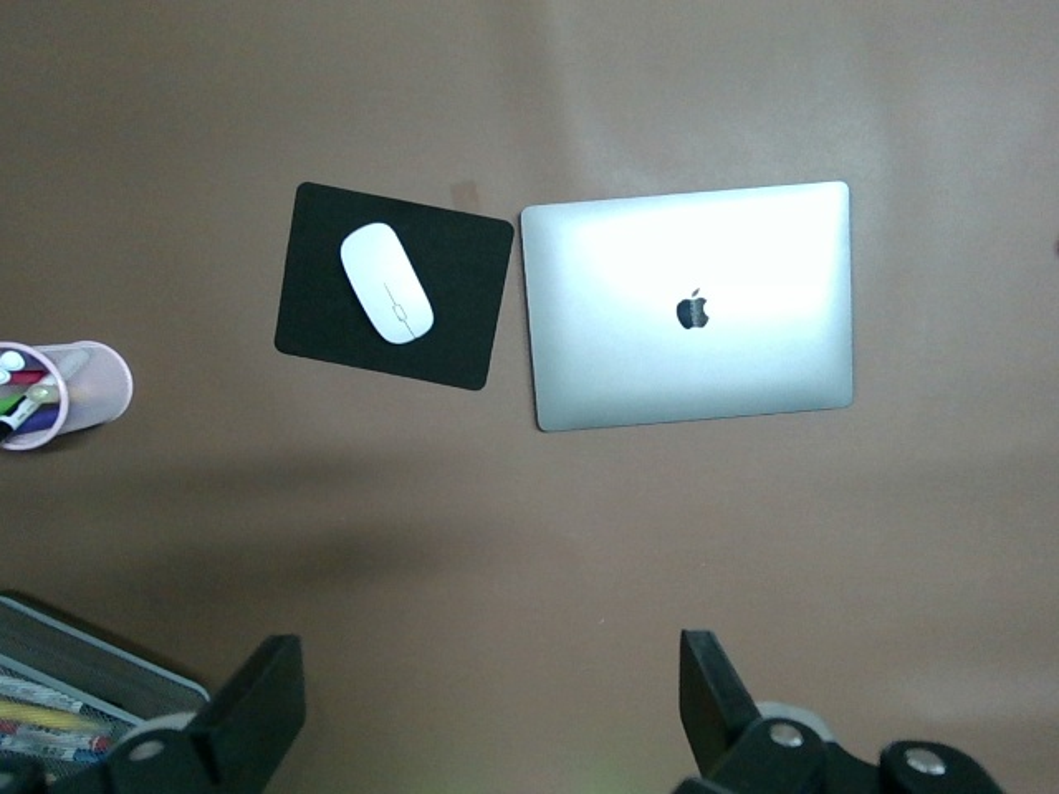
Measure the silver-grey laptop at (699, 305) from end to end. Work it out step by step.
Real span ≈ 29.9 cm
Endpoints: (530, 319), (850, 294)
Span in the image = √((850 - 530)² + (319 - 294)²) = 321 px
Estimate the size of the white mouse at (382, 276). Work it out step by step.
Real span ≈ 11.1 cm
Endpoints: (358, 228), (413, 338)
Span in the image = √((413 - 358)² + (338 - 228)²) = 123 px
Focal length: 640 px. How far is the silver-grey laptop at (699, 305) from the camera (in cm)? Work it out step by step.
Distance = focal length × real span / span in the image = 640 × 29.9 / 321 = 59.6 cm
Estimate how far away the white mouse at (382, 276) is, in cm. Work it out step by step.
Distance = focal length × real span / span in the image = 640 × 11.1 / 123 = 57.8 cm
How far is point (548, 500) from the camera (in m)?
0.63
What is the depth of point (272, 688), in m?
0.13
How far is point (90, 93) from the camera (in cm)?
58.3
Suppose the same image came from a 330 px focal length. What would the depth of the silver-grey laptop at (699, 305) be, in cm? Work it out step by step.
Distance = focal length × real span / span in the image = 330 × 29.9 / 321 = 30.7 cm
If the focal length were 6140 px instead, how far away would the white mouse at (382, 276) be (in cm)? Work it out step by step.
Distance = focal length × real span / span in the image = 6140 × 11.1 / 123 = 554.1 cm
